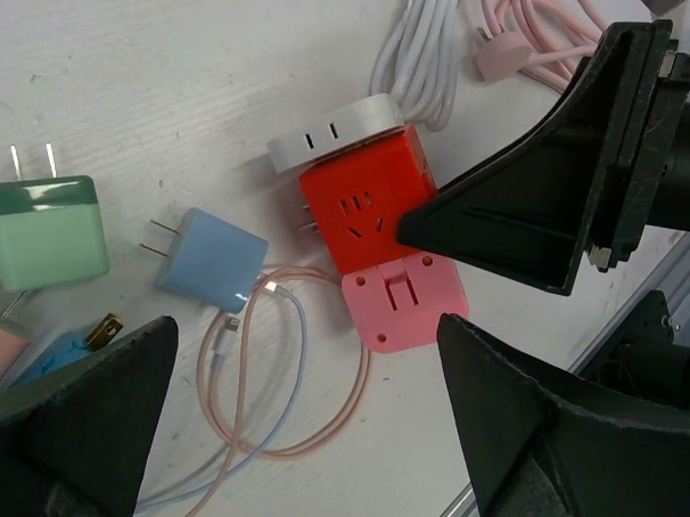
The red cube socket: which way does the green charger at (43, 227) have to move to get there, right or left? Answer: Right.
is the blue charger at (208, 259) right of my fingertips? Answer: No.
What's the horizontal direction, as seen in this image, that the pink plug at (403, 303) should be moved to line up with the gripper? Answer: Left.
